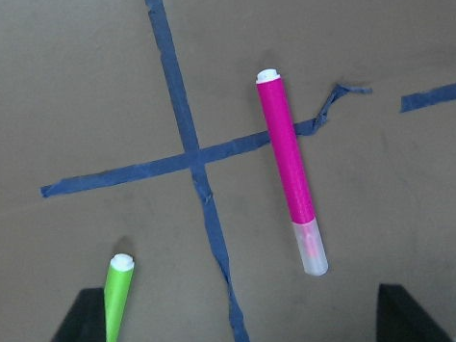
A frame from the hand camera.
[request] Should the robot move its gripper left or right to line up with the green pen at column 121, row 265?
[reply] left
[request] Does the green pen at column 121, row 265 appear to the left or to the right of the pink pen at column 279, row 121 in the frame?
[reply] left
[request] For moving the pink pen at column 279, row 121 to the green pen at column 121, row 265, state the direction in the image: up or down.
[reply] down
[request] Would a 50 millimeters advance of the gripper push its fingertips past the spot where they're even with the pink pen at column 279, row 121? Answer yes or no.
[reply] no
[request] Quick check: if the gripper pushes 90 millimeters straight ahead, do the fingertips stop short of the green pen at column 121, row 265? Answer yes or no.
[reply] yes
